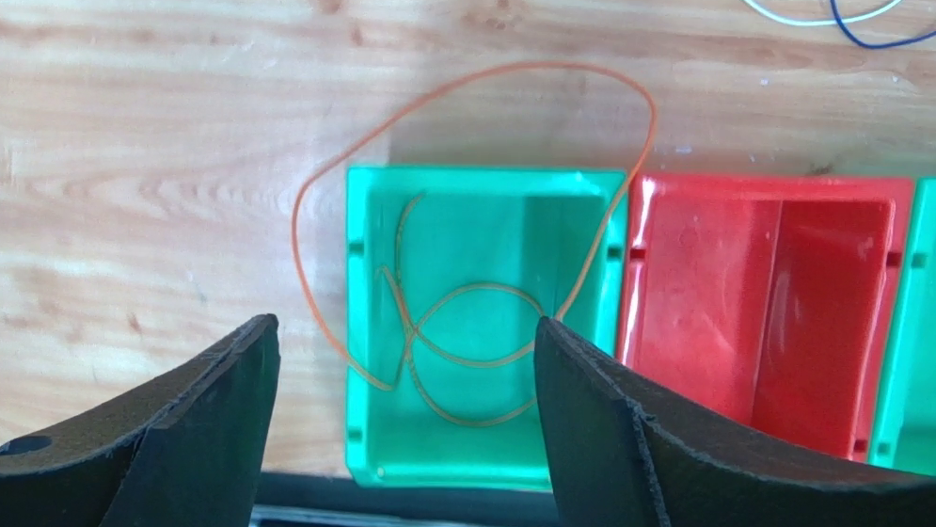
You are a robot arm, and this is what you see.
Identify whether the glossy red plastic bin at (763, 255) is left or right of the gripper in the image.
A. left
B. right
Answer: B
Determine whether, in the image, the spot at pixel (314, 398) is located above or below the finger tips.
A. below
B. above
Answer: A
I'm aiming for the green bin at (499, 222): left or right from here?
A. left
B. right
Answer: B
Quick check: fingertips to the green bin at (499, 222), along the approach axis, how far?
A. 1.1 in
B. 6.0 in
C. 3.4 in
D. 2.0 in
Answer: B
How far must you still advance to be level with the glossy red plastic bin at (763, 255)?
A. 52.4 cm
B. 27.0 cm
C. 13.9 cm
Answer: C
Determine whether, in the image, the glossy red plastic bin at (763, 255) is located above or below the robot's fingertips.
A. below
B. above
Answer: B
